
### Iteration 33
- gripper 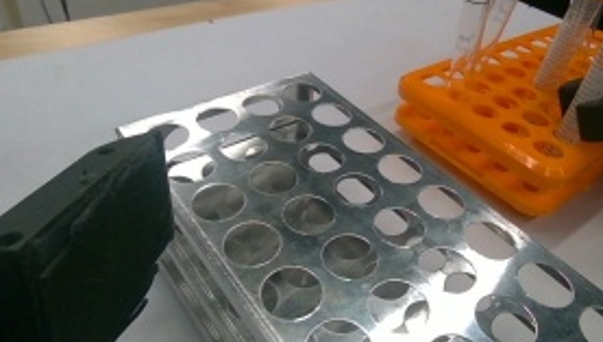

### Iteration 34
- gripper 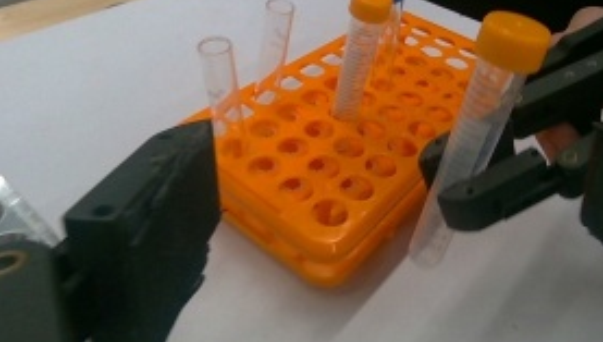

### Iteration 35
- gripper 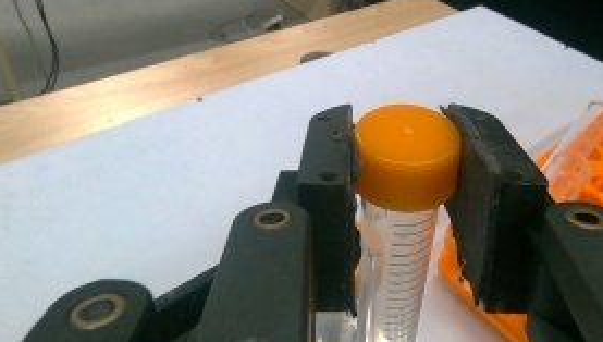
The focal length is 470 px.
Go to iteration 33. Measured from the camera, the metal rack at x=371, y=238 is 16.6 cm away.

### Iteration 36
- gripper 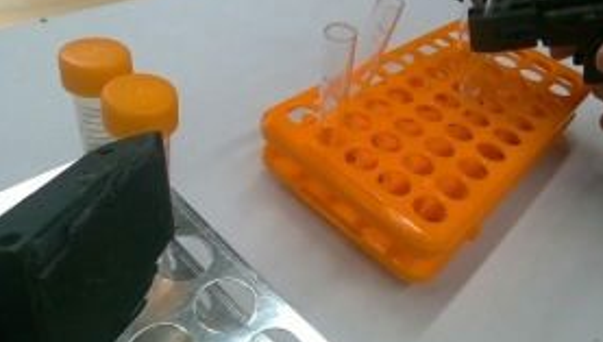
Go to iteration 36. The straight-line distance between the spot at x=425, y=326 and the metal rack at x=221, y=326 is 12.7 cm.
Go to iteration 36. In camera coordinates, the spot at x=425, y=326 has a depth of 23.8 cm.
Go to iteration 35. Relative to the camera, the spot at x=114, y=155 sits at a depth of 34.5 cm.
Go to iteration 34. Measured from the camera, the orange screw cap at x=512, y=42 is 12.9 cm away.
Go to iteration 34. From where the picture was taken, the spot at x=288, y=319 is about 24.7 cm away.
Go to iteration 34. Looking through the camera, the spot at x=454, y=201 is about 16.3 cm away.
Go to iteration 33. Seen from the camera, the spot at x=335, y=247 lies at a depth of 16.2 cm.
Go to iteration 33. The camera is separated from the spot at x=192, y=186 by 18.2 cm.
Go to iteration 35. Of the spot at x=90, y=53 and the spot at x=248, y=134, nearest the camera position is the spot at x=248, y=134.
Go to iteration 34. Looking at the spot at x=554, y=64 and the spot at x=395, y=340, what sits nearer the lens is the spot at x=554, y=64.
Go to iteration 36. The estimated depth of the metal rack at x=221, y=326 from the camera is 15.1 cm.
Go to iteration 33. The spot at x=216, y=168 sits 19.0 cm from the camera.
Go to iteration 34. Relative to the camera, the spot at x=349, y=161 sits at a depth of 26.1 cm.
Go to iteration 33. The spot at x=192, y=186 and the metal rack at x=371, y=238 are 6.9 cm apart.
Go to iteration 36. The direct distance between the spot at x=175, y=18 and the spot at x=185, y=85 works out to 10.4 cm.
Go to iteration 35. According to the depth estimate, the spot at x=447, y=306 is 26.1 cm from the camera.
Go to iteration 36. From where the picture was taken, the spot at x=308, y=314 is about 23.7 cm away.
